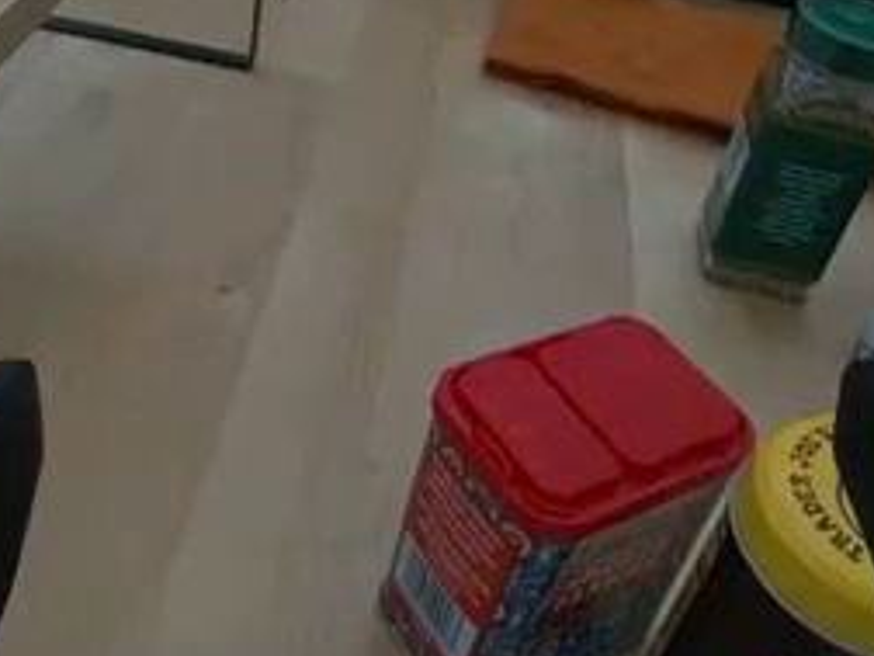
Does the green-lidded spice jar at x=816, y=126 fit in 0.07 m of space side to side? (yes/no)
yes
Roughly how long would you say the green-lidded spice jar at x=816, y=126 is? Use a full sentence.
The overall length of the green-lidded spice jar at x=816, y=126 works out to 0.112 m.
